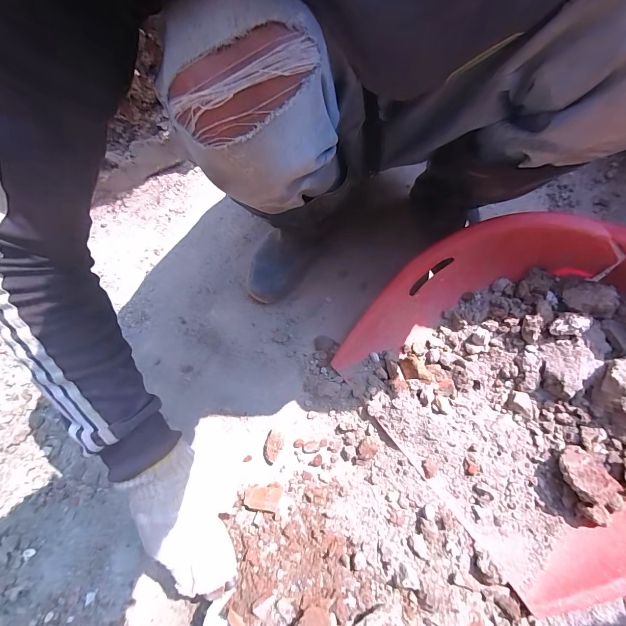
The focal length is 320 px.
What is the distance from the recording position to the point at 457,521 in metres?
0.40

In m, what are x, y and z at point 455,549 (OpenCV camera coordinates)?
(0.169, 0.280, 0.383)

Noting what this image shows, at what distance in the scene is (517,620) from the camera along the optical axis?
1.183ft

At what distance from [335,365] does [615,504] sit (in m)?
0.38

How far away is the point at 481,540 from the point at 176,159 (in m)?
0.83

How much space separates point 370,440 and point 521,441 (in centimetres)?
20.6

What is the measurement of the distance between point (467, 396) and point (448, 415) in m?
0.05

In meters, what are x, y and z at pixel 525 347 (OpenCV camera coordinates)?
(0.313, 0.051, 0.475)

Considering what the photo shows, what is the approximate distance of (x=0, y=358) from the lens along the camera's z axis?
518 mm

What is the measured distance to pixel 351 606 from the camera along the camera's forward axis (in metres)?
0.36

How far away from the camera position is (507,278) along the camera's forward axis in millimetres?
514

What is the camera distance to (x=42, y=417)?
1.609 feet

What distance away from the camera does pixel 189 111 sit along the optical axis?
0.636ft

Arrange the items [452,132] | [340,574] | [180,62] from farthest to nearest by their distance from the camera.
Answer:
[340,574] → [452,132] → [180,62]

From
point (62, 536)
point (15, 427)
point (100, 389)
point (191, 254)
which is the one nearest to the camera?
point (100, 389)

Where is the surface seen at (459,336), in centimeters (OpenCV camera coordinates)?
(23.4, 3.7, 51.6)

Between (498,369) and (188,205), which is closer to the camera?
(498,369)

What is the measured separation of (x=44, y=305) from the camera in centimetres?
25.6

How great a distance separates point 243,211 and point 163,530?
1.788ft

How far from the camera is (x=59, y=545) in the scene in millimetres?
410

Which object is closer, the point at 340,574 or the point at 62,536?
the point at 340,574

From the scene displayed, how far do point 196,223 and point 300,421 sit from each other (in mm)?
453

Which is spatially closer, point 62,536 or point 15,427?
point 62,536
